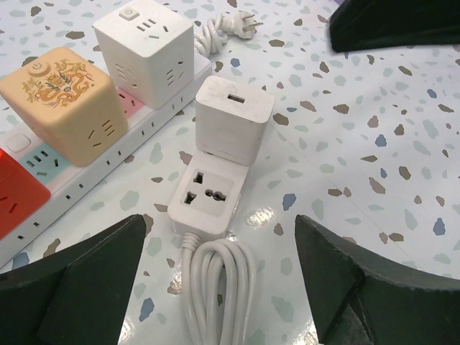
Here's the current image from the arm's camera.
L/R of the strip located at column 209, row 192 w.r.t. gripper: left
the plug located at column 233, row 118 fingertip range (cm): 8
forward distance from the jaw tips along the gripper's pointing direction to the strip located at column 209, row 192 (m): 0.06
